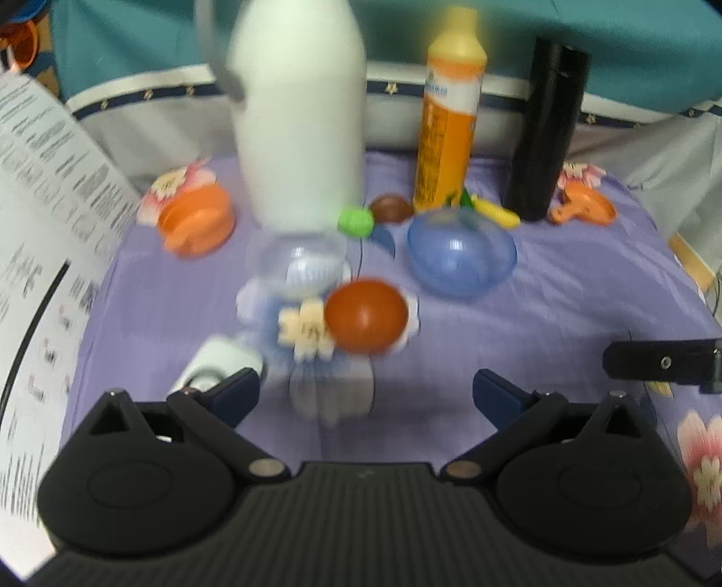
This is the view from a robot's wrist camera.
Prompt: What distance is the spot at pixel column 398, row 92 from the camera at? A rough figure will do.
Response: 0.38 m

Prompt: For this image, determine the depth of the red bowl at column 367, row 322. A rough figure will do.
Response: 0.26 m

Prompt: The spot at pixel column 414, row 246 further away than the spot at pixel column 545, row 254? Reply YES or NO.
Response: NO

